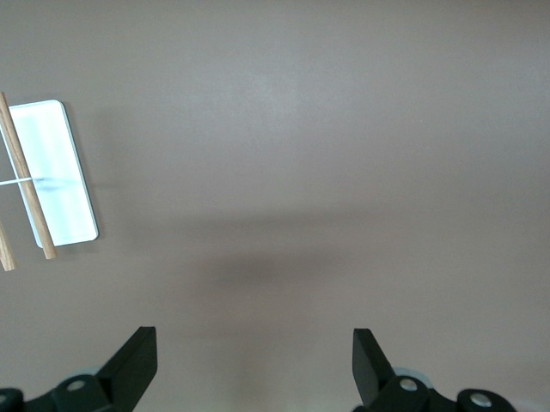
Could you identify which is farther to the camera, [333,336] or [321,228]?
[333,336]

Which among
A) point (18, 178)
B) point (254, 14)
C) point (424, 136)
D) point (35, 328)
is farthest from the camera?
point (35, 328)

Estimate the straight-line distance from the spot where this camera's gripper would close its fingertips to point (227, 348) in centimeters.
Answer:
52.5

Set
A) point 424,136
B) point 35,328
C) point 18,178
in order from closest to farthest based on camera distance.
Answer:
point 18,178
point 424,136
point 35,328

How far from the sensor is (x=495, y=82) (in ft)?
1.83

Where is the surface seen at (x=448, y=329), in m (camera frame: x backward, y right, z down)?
(-0.647, 0.334, 0.234)

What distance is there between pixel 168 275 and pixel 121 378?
0.51 m

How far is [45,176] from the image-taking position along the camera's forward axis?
55.8 cm

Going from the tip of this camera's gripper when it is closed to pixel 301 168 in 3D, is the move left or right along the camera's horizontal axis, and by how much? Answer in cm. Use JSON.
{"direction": "right", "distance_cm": 5.1}

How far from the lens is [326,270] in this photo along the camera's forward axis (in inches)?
24.22

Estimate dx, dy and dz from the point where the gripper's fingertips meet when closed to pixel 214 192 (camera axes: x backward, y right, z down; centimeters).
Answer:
(-41.6, -10.0, -9.2)

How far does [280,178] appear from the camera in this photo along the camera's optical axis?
57.9 cm

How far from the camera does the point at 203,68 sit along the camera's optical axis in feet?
1.77

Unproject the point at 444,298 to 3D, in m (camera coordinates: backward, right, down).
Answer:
(-0.634, 0.320, 0.170)

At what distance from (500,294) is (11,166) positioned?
916mm

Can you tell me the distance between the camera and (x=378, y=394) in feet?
0.36

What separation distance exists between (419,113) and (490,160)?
155 millimetres

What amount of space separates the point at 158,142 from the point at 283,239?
10.74 inches

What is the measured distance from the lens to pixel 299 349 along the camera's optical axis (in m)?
0.65

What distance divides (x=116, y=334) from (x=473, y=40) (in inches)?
32.18

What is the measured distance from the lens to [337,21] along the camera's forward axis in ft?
1.75

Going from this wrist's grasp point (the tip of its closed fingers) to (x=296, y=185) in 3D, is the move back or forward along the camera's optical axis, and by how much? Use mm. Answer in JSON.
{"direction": "forward", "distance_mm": 418}

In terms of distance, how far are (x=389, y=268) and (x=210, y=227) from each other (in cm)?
33.7

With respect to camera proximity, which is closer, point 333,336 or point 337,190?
point 337,190

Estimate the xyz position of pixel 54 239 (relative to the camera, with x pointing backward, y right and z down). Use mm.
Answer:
(-579, -391, 53)

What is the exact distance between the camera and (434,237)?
609 millimetres

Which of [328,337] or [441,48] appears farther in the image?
[328,337]
